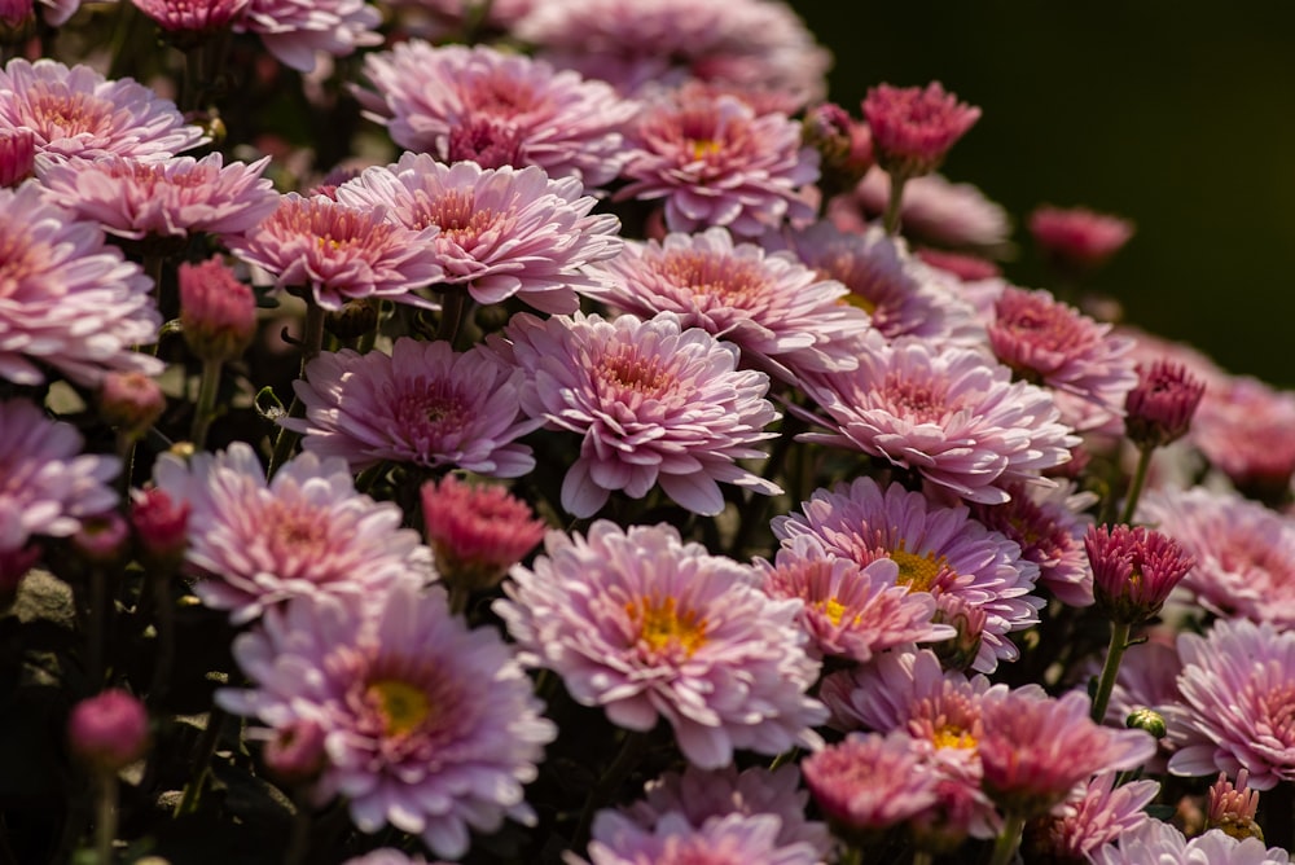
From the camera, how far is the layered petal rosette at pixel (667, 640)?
It's about 35.4 centimetres away.
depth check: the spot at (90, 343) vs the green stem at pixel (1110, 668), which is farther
It would be the green stem at pixel (1110, 668).
